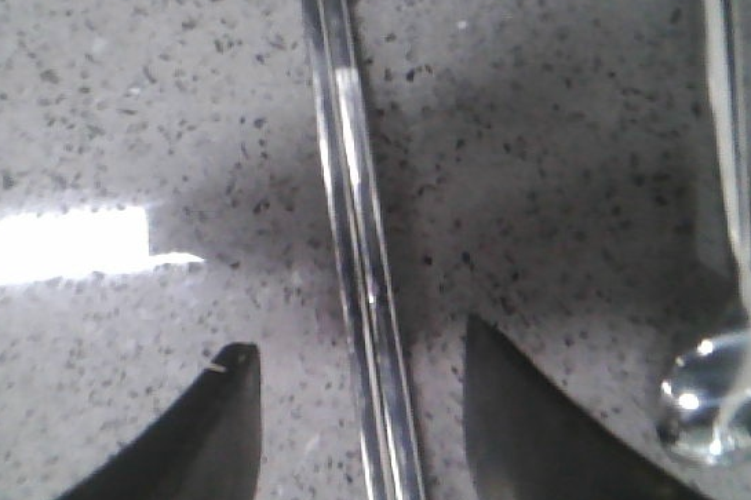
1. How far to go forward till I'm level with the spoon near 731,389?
~4 centimetres
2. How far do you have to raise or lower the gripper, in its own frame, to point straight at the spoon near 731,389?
3 centimetres down
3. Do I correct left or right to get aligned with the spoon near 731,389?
Right
